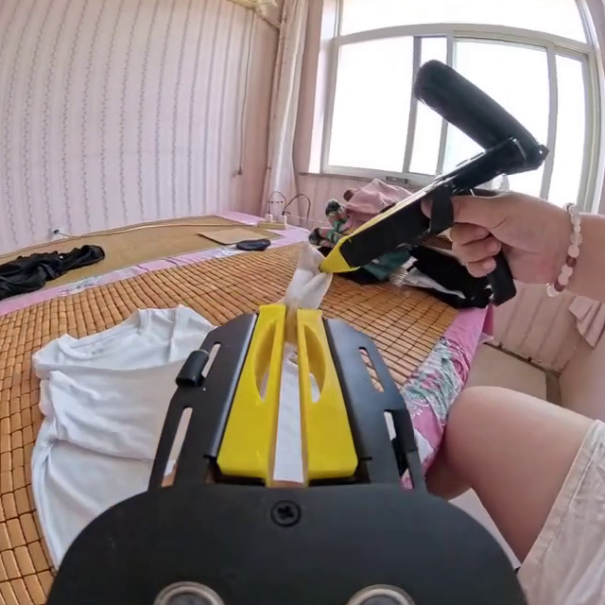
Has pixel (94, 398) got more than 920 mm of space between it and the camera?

no

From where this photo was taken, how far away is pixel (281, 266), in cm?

121.4

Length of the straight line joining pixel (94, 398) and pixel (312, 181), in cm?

263.5

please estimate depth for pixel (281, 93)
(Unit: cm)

221.4

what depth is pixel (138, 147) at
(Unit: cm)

173.8

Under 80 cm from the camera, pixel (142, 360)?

yes

